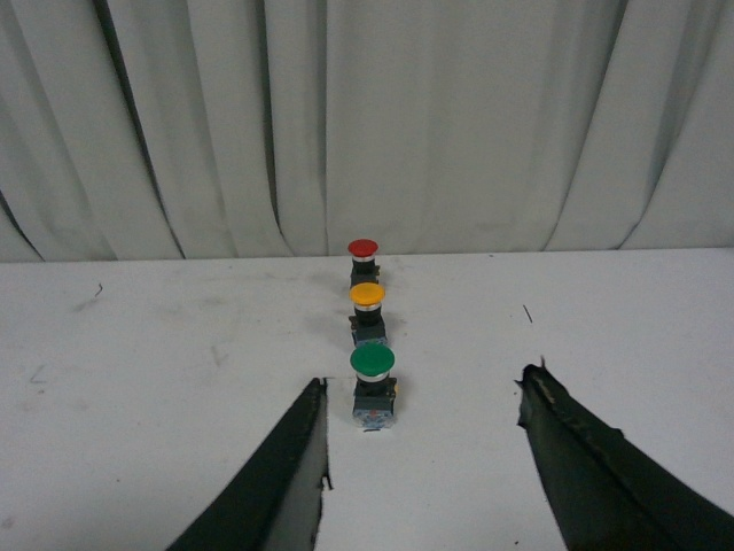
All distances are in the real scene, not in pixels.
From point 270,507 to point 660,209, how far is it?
0.74 metres

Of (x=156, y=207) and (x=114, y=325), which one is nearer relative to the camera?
(x=114, y=325)

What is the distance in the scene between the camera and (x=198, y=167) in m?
0.62

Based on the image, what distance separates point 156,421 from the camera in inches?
17.50

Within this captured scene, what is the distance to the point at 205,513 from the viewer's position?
6.3 cm

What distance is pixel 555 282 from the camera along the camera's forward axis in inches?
24.93

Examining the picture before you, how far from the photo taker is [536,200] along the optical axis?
2.123ft

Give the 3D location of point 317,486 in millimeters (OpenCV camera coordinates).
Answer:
(-9, 38, 85)

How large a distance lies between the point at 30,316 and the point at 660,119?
0.87 metres

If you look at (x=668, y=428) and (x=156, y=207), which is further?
(x=156, y=207)

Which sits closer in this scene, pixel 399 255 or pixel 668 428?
pixel 668 428

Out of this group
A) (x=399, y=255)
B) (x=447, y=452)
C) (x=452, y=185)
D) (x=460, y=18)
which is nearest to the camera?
(x=447, y=452)

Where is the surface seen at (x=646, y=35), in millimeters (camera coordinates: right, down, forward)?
(320, -282, 518)

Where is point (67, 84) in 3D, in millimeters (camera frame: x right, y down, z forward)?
(-371, -243, 559)

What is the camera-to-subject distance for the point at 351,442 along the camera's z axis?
41.1 cm

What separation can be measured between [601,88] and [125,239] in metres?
0.70

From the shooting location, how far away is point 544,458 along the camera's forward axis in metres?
0.09

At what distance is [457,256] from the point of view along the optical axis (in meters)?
0.71

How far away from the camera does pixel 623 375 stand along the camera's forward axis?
1.562ft

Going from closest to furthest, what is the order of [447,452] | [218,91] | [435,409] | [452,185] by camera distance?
[447,452] → [435,409] → [218,91] → [452,185]

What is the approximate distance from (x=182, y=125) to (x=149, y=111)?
4.1 cm

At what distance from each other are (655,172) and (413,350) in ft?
1.39

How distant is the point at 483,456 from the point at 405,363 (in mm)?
138
